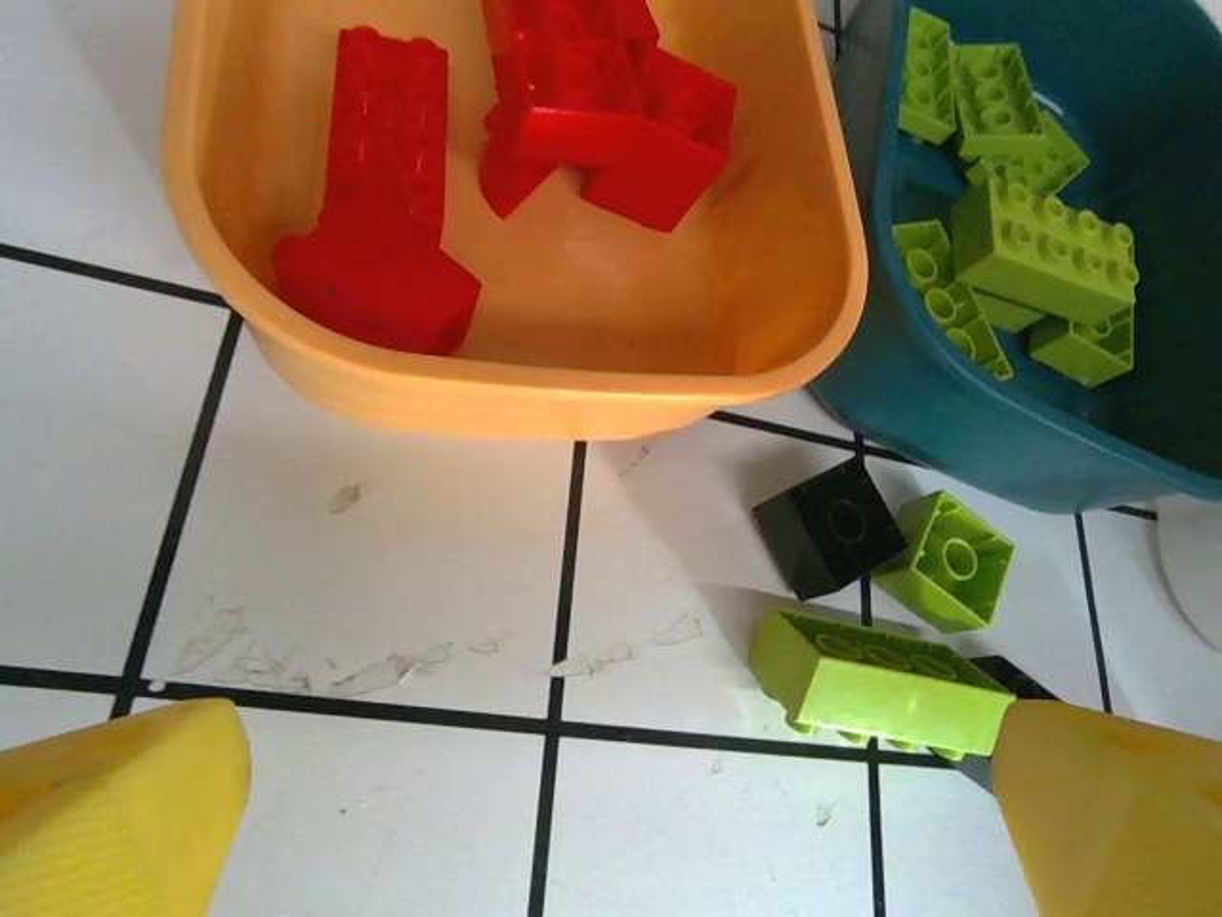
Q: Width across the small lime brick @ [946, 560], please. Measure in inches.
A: Just about 1.4 in.
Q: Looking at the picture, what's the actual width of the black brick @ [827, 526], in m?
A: Somewhere near 0.038 m.
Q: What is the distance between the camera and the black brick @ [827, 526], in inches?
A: Roughly 8.6 in from the viewpoint.
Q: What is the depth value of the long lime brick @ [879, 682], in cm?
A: Roughly 19.4 cm.
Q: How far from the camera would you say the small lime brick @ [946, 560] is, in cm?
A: Maybe 23.0 cm.
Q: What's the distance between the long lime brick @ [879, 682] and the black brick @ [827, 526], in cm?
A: Best guess: 4.6 cm.
